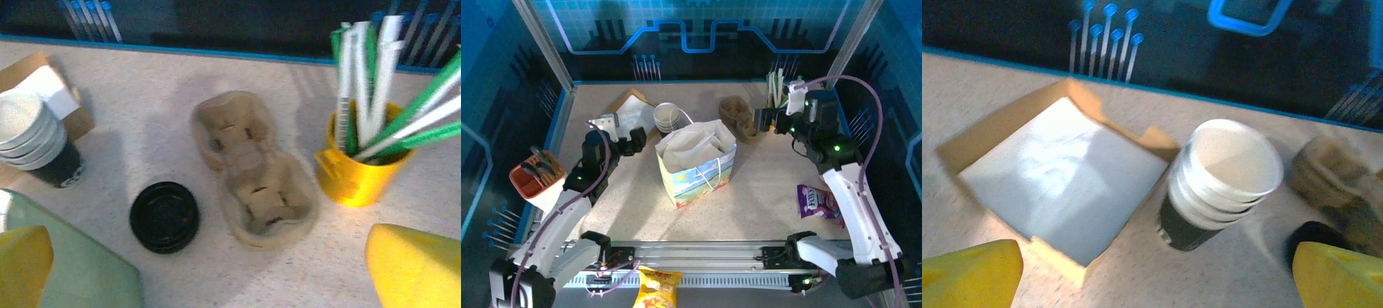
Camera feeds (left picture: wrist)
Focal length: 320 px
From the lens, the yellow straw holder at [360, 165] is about 33.2cm away.
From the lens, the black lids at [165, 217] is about 42.3cm away.
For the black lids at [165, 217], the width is 8.9cm.
